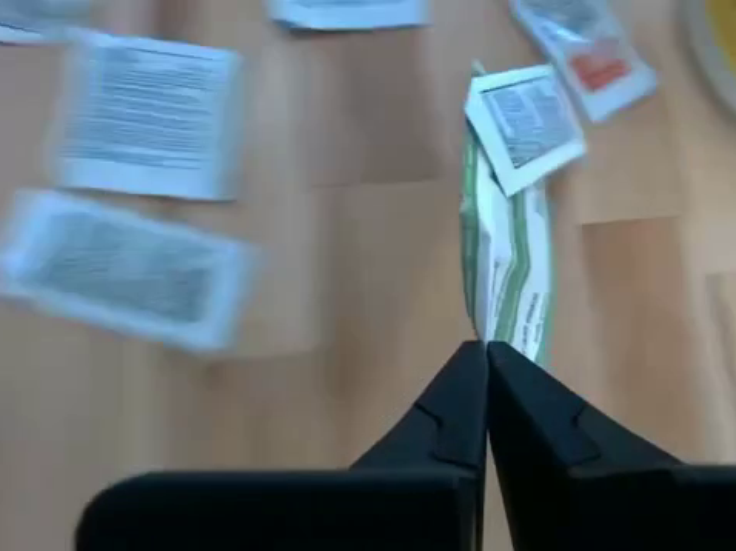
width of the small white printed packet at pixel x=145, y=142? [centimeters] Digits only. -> 5.0
